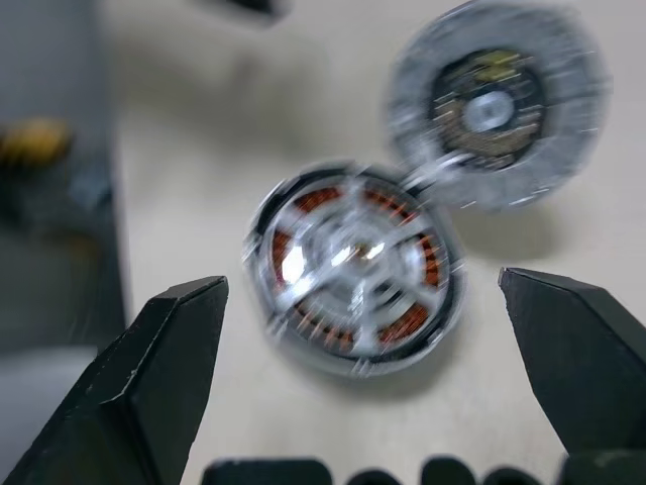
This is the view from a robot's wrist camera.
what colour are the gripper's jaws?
black
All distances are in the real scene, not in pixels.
Measure the straight-line distance from the spot at <584, 53> to the spot at <383, 343>. Tell me briefly.
Roughly 139 millimeters.
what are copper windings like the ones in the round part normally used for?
making a magnetic field in a motor
Quick check: how far is the spot at <494, 106> from the motor housing at <292, 302>? Answer in a sentence.
I get 122 millimeters.
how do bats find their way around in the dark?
most bats use echolocation, making calls and listening for the echoes.
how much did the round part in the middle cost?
can't tell from the photo
Depth to the motor housing at <292, 302>, please. Answer in a sentence.
That's 163 millimeters.
Along the viewing direction, how far away is the spot at <494, 106>? Answer in a sentence.
The camera is 172 millimeters from the spot at <494, 106>.
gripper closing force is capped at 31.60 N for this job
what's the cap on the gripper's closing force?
31.60 N
